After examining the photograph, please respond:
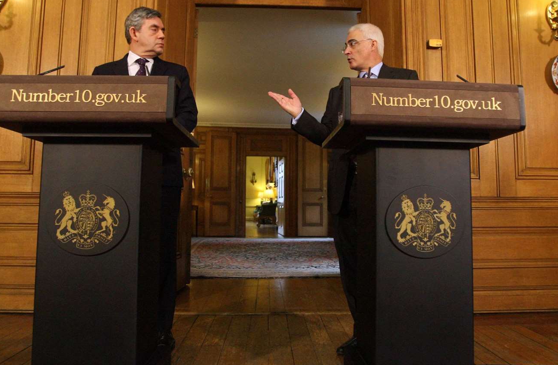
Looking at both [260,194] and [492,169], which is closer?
[492,169]

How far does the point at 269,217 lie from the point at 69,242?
1295cm

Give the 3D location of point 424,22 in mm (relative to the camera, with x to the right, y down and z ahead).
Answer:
(962, -1061, 2576)

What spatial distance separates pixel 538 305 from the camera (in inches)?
96.9

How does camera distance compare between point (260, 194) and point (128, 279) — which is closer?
point (128, 279)

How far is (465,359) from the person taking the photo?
1.13m

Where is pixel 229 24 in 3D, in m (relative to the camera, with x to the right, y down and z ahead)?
(-0.62, -1.98, 4.82)

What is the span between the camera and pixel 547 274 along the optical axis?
250cm

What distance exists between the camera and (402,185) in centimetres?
116

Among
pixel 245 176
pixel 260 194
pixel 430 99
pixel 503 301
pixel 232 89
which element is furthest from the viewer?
pixel 260 194

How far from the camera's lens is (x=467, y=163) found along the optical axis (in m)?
1.20

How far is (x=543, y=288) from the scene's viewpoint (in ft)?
8.15

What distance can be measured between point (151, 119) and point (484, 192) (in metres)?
2.25

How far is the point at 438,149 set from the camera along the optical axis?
119cm

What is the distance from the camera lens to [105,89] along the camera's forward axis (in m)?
1.01

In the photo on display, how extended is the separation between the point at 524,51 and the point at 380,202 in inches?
87.3

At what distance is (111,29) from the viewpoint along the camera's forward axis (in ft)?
8.07

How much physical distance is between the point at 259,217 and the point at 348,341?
1264cm

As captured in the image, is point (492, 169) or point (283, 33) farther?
point (283, 33)

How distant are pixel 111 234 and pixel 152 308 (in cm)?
30

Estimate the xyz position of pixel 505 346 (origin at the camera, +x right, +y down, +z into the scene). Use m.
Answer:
(1.01, 0.73, 1.72)

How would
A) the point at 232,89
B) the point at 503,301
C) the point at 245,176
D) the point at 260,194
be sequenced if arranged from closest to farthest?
the point at 503,301 < the point at 232,89 < the point at 245,176 < the point at 260,194

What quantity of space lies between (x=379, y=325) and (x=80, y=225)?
3.00 ft
